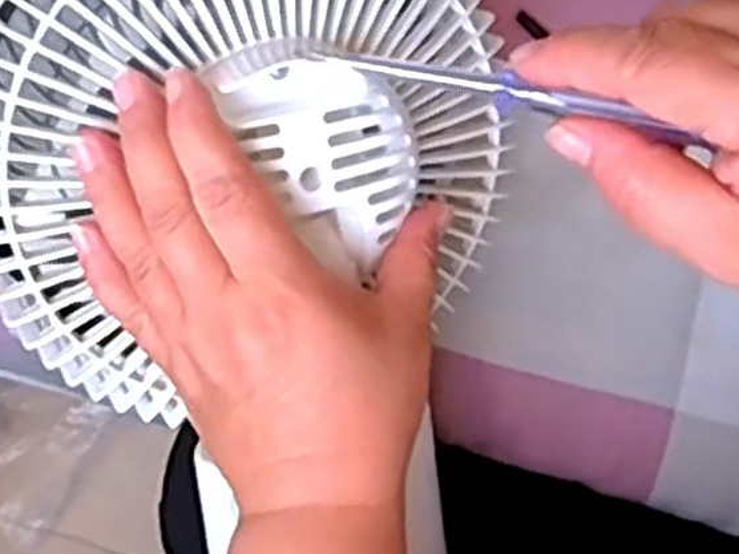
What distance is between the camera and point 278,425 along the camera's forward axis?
12.92 inches

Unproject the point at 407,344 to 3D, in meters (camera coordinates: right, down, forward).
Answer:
(0.012, 0.021, 0.347)

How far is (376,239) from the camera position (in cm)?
36.4

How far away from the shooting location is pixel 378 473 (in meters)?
0.330

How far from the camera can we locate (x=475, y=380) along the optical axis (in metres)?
0.484

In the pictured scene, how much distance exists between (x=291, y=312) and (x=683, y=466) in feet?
0.777

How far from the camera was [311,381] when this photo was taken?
1.069 ft

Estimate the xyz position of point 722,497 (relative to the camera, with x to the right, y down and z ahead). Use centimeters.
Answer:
(15.6, 9.6, 48.0)

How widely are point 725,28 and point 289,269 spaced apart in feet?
0.479

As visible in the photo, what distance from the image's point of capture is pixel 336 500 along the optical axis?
0.323 meters

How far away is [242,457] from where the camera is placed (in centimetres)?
33.9

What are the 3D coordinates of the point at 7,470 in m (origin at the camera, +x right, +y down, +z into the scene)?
(-0.304, 0.159, 0.889)

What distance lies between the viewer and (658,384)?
47.4cm

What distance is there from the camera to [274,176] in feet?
1.121
